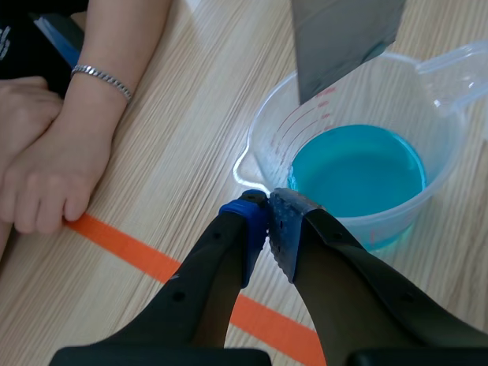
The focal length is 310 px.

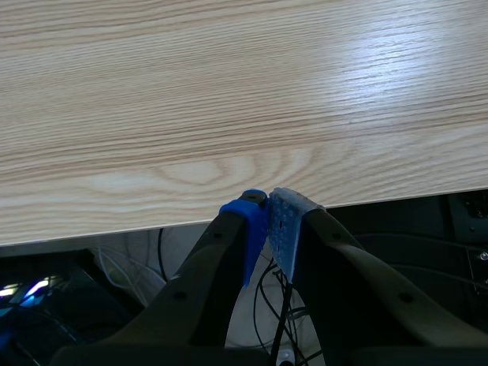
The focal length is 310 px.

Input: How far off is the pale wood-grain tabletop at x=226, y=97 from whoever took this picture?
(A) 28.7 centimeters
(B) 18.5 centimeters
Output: B
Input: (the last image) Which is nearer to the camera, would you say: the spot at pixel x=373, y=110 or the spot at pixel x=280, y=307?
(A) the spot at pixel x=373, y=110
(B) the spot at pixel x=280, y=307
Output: A
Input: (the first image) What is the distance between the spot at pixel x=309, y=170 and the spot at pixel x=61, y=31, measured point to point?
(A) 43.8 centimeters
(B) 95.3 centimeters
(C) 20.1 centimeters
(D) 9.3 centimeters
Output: A
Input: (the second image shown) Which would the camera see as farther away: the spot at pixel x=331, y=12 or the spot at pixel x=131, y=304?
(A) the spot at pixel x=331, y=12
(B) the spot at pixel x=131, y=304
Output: B
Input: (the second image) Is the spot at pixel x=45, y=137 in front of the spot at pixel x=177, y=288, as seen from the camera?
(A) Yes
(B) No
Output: B
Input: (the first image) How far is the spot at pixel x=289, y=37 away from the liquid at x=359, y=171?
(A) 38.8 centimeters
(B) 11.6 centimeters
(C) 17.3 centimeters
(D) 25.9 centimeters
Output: C
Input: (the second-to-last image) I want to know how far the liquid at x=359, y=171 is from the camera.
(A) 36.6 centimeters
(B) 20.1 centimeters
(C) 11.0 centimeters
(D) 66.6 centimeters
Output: B
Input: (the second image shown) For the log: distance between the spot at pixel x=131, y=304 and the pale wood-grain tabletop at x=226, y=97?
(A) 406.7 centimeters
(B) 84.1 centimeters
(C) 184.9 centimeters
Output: B
